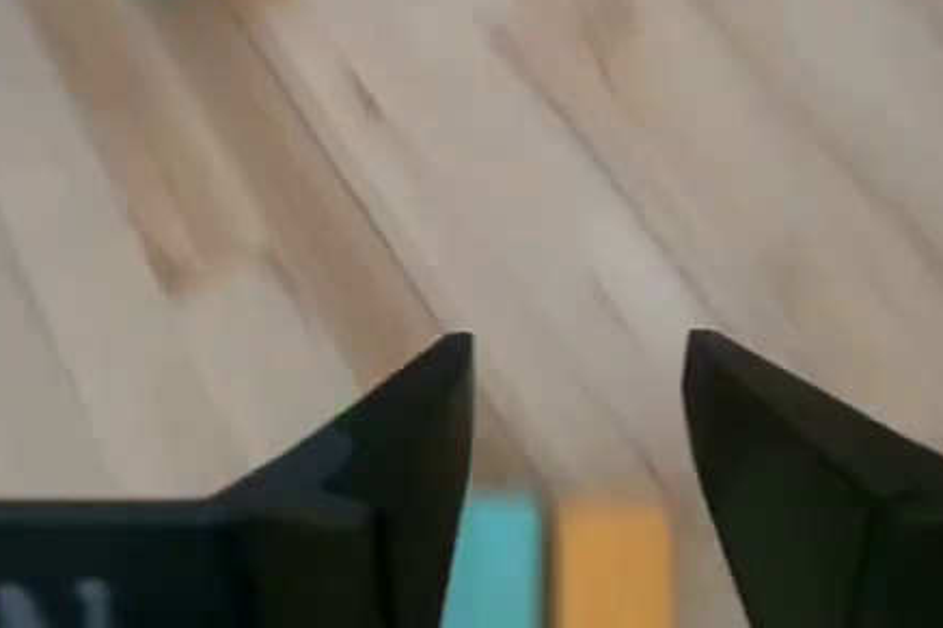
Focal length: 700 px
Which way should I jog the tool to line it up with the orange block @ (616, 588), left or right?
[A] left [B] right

[B] right

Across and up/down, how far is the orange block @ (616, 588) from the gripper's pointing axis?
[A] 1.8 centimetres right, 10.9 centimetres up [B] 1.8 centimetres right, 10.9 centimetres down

[B] 1.8 centimetres right, 10.9 centimetres down

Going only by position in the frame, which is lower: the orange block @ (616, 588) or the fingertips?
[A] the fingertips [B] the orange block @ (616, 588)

[B] the orange block @ (616, 588)

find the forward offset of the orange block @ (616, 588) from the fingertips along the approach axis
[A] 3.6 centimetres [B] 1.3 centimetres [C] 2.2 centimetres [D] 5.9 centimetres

[D] 5.9 centimetres

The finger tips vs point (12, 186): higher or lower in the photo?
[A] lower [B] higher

[A] lower

